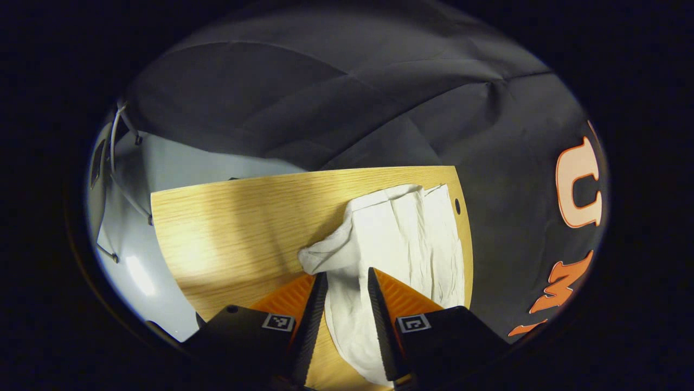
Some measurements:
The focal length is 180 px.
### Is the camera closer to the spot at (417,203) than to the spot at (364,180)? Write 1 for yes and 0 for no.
0

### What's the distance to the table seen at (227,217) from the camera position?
Its depth is about 3.6 in.

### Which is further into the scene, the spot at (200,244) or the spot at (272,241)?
The spot at (272,241), by depth.

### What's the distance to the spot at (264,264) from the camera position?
3.9 in, roughly.

